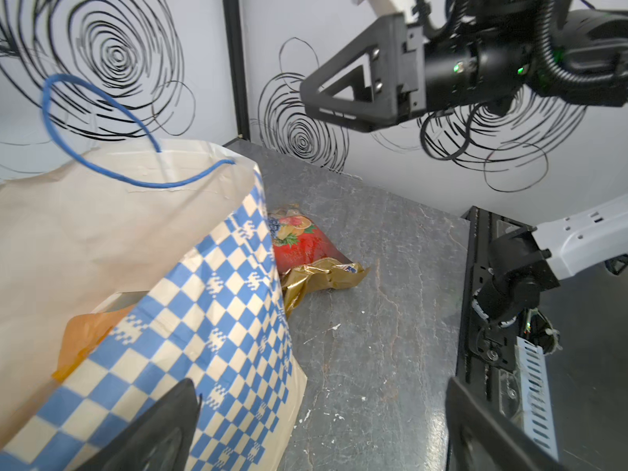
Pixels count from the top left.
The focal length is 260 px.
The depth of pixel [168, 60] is 0.613m.
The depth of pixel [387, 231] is 0.590m.
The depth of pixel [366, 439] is 0.321m.
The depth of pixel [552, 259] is 0.339m.
